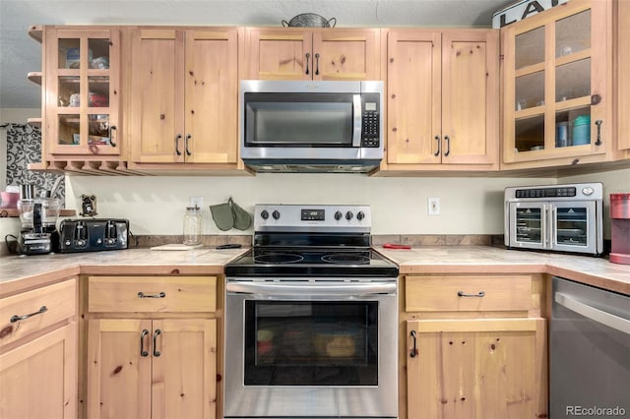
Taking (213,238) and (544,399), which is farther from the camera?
(213,238)

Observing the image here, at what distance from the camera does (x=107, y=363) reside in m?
1.33

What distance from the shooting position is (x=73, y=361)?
1291mm

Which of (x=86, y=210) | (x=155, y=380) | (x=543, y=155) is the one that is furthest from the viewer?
(x=86, y=210)

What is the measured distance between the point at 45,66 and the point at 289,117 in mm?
1381

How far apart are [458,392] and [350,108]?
145cm

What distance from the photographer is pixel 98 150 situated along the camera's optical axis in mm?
1690

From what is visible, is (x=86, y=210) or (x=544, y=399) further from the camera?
(x=86, y=210)

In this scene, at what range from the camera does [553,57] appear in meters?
1.54

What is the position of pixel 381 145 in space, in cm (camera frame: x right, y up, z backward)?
(36, 35, -164)

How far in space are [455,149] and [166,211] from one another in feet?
6.05

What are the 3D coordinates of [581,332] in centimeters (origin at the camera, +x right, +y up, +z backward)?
(103, -48, -118)

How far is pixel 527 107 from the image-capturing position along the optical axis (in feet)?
5.44

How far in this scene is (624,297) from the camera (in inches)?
40.0

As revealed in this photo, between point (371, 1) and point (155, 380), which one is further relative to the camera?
point (371, 1)

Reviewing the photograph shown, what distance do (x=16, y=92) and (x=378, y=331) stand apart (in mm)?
4796

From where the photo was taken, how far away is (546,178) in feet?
6.67

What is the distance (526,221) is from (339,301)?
1.25 m

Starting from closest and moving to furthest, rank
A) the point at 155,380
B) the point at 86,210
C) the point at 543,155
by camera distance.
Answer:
the point at 155,380, the point at 543,155, the point at 86,210

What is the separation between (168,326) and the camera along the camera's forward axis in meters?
1.34

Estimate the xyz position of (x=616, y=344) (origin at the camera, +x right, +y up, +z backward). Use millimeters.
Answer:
(1036, -465, -1045)

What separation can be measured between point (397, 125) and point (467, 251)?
0.83 meters

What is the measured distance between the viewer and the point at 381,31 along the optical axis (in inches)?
67.3
